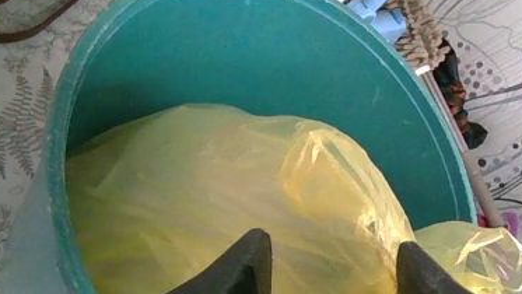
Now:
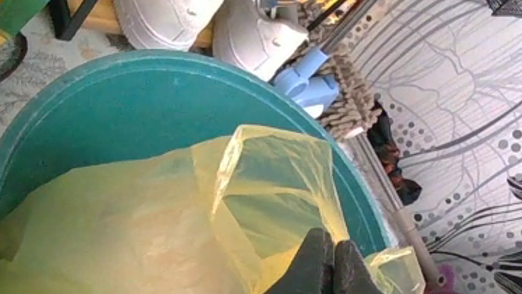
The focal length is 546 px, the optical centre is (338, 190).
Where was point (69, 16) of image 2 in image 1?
out of view
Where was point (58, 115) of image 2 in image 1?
[128, 31]
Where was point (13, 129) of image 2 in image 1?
[85, 41]
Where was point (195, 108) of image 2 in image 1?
[266, 31]
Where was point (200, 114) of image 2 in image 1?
[272, 37]
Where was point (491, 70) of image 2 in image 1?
out of view
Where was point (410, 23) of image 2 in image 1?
out of view
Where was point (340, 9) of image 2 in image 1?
out of view
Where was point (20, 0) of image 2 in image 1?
out of view
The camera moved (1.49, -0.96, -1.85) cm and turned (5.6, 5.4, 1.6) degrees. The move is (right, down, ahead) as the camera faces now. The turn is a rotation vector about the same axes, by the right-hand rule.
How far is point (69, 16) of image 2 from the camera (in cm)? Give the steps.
Match in image 1: out of view, so can't triangulate
Depth by eye ≈ 55.7 cm
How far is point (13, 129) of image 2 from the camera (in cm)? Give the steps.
Match in image 1: (85, 41)
Lens distortion: small
With the camera's turn undone = (85, 41) rotated by (-5.6, -5.4, -1.6) degrees = (22, 99)
Shift in y = 99 − 129 = -30 px
Pixels from centre = 99 − 190 = -91 px
Depth = (focal length × move down − pixels from centre × move ahead) / shift = (546 × (-0.96) − (-91) × (-1.85)) / (-30) = (-524.16 − 168.35) / (-30) = -692.51 / (-30) = 23.1 cm
